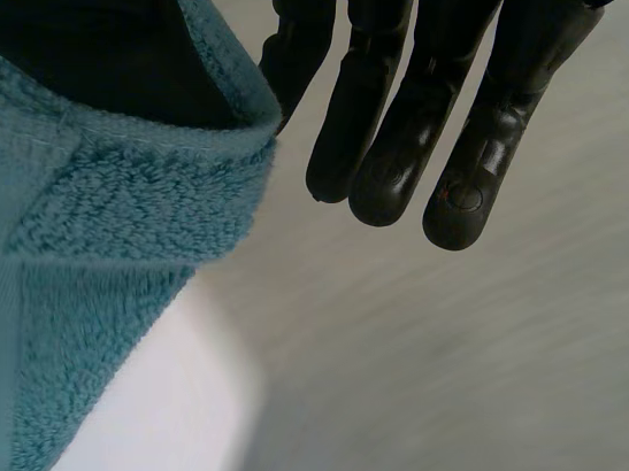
Distance of the spot at pixel (504, 311) from camera < 100 cm? Answer yes or no.
yes
Distance of the spot at pixel (293, 171) from camera < 80 cm? Answer yes or no.
yes
Distance of the spot at pixel (304, 277) from camera < 97 cm? Answer yes or no.
yes
